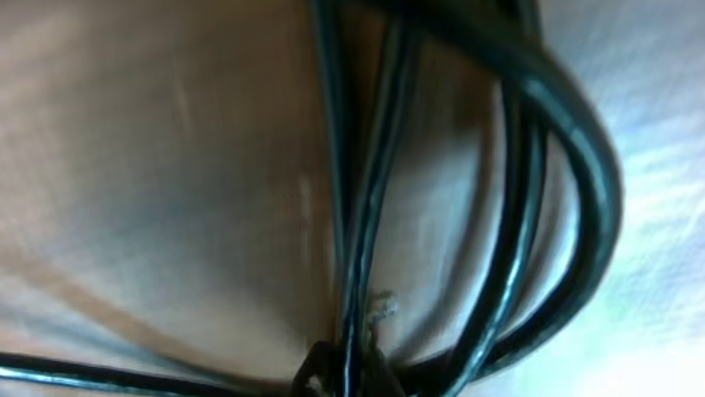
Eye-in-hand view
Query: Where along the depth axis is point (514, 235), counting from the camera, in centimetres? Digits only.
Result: 7.4
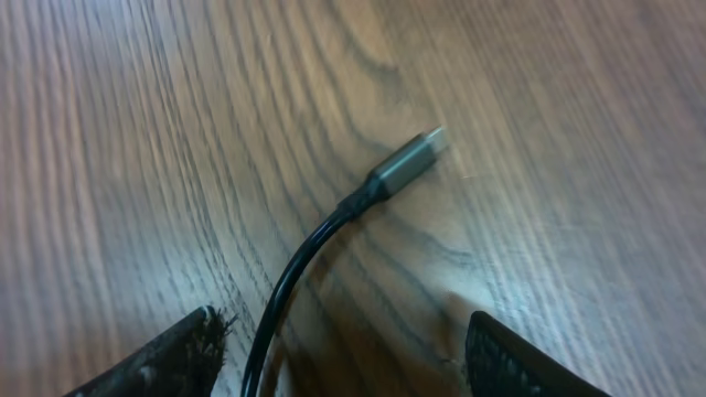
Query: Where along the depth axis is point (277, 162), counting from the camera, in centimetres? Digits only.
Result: 12.6
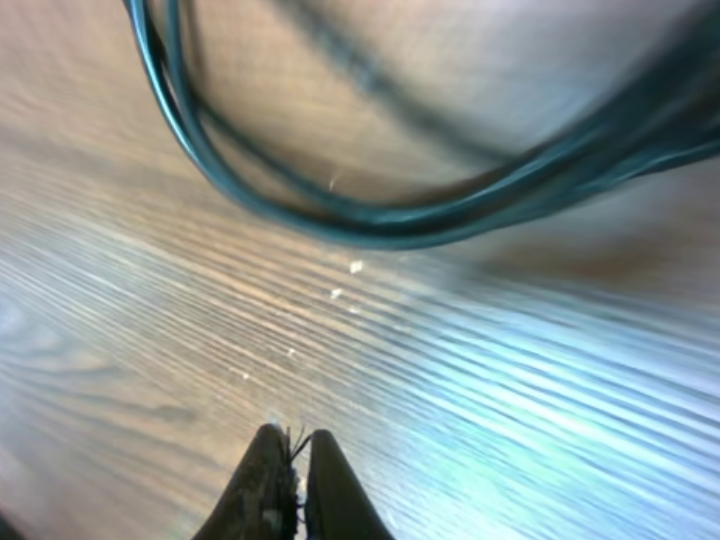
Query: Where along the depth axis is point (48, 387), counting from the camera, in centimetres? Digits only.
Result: 23.9
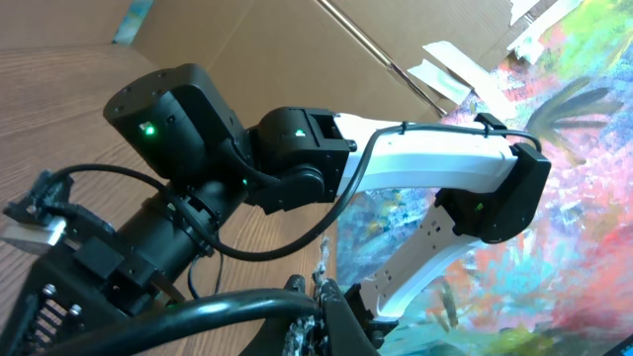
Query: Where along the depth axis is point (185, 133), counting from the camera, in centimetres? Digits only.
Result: 22.2
